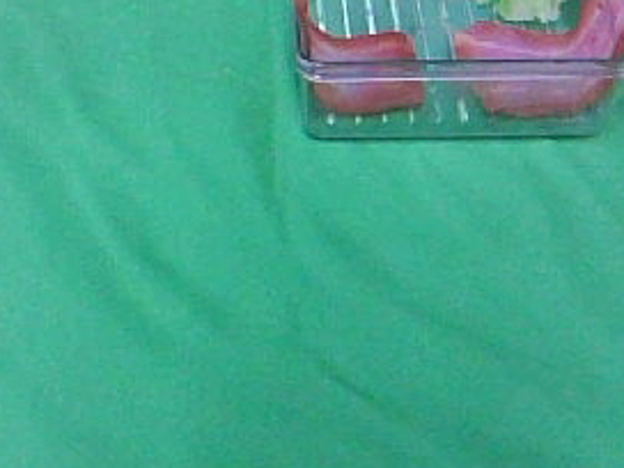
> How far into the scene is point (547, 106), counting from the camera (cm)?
46.1 cm
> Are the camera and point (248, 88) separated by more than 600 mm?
Nope
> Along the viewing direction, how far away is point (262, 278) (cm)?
42.2 cm
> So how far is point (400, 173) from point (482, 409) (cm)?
10.2 cm
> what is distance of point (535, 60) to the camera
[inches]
17.2 in
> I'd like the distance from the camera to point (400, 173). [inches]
17.9 in
